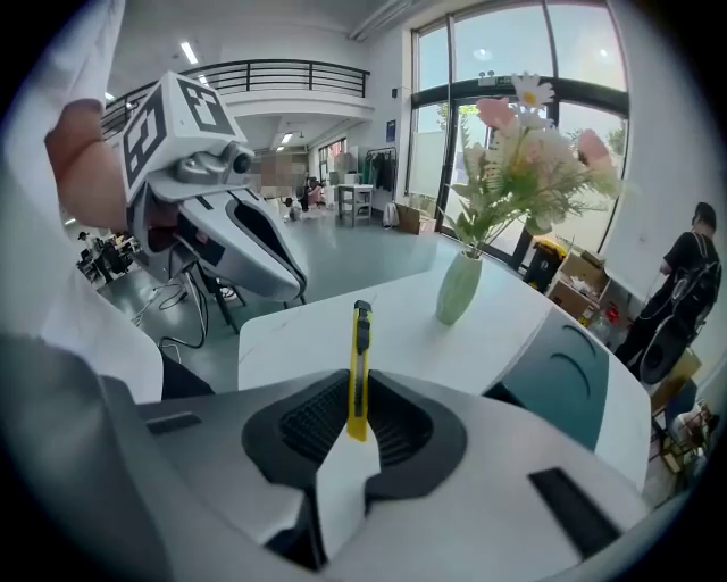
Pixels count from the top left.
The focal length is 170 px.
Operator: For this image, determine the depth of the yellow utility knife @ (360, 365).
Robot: 0.4 ft
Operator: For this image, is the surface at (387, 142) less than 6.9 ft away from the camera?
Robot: No
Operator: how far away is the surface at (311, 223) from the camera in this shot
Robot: 11.4 ft
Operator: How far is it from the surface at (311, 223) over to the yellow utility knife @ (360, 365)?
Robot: 12.4 ft
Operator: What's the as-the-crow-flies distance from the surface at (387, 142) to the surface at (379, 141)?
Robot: 0.9 ft
